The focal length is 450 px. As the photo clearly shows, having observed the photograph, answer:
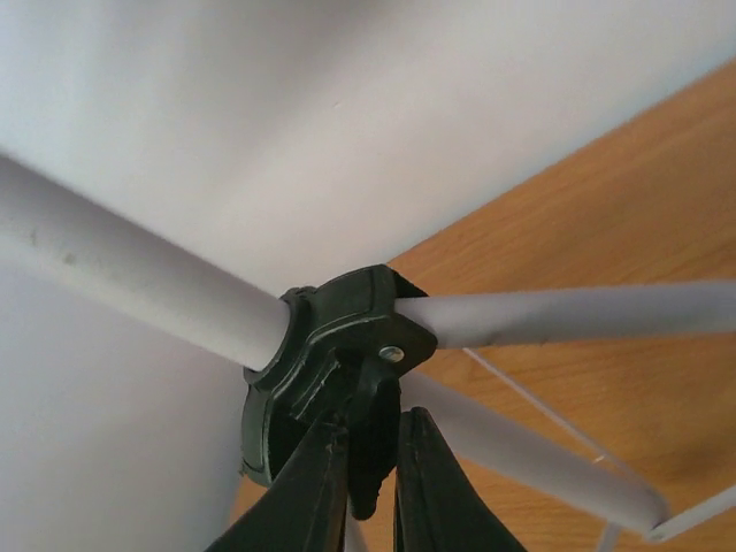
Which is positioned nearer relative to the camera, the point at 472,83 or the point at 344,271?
the point at 472,83

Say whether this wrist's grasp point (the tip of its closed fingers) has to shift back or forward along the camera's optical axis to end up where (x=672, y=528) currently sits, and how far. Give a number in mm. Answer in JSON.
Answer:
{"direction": "forward", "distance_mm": 94}

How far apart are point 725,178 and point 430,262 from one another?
0.950 ft

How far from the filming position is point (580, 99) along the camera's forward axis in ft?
1.309

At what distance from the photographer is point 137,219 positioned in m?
0.647

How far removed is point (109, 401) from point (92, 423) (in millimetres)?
35

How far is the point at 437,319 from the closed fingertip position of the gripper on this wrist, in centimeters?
2.7

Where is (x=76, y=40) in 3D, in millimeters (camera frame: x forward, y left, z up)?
(426, 279, 223)

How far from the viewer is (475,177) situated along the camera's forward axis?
0.489 meters

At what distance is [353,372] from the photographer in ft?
0.335

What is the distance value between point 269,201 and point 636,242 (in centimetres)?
40.8

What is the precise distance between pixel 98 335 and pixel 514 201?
61.4cm

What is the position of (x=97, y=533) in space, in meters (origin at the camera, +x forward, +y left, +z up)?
(0.581, 0.353, -0.339)

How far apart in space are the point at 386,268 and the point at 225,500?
71.8 centimetres

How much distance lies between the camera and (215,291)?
0.096m

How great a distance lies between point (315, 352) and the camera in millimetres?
103

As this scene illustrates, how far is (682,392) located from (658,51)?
27.1 centimetres

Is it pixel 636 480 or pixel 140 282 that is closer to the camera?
pixel 140 282

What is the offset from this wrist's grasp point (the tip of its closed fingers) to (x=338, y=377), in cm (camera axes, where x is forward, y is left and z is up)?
(0.6, 0.8, 0.9)

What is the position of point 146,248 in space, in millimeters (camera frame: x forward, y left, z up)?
(89, 44, 5)

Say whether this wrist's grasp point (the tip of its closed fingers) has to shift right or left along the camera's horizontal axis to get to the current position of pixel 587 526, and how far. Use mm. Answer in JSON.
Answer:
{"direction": "right", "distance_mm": 129}

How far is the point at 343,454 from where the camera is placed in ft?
0.246

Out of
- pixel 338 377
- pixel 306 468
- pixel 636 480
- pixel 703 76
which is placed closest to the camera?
pixel 306 468

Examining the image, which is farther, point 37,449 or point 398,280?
point 37,449

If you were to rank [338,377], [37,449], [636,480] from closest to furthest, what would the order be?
[338,377], [636,480], [37,449]

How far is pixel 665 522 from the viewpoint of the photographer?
0.188 metres

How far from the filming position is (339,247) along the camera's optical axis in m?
0.624
